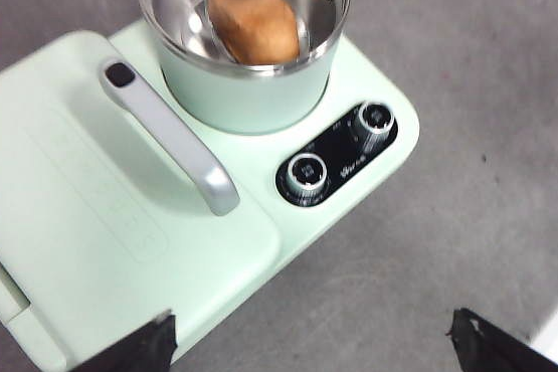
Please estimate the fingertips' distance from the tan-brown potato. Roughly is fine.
Approximately 28 centimetres.
